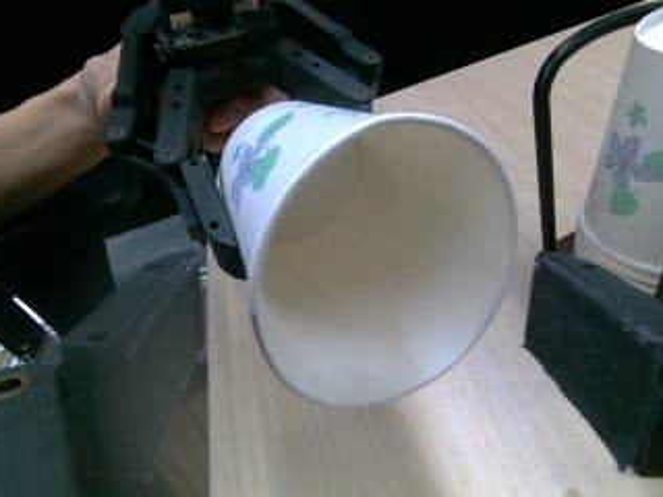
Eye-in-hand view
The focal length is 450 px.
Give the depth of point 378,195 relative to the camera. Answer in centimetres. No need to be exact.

16 cm

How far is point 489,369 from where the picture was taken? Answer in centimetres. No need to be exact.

22 cm

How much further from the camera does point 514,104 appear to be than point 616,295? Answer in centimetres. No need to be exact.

32 cm

